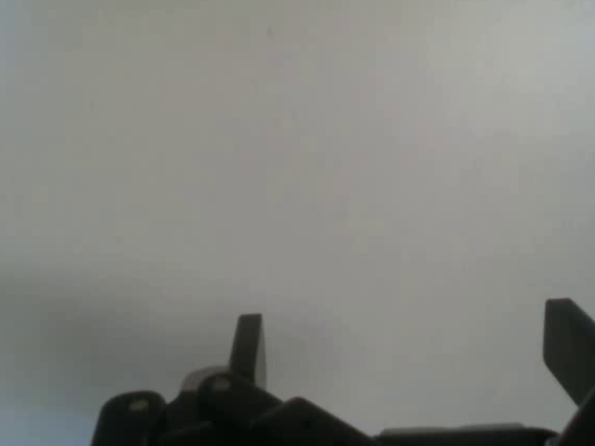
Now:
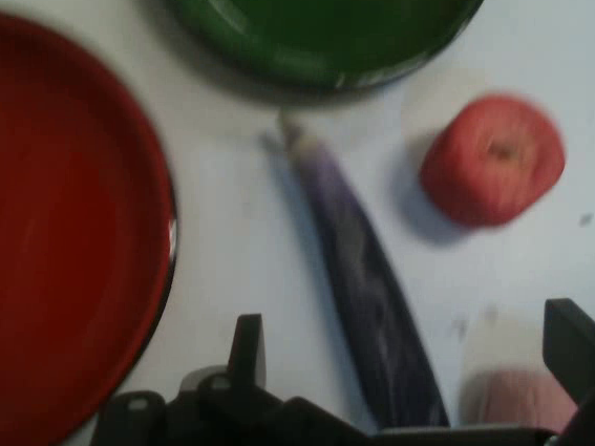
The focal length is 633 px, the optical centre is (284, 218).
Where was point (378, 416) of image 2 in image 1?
out of view
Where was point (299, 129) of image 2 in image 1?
out of view
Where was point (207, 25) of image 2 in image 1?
out of view
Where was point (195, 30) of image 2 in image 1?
out of view
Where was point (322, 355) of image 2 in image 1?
out of view
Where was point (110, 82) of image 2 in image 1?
out of view
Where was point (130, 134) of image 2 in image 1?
out of view
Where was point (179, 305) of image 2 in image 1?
out of view
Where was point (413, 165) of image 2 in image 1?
out of view
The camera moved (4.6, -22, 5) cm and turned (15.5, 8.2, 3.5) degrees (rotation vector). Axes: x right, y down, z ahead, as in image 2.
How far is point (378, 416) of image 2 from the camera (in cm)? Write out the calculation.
Match in image 1: out of view, so can't triangulate
Estimated depth ≈ 35.0 cm
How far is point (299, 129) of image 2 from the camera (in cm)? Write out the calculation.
Match in image 1: out of view, so can't triangulate
Estimated depth ≈ 37.3 cm
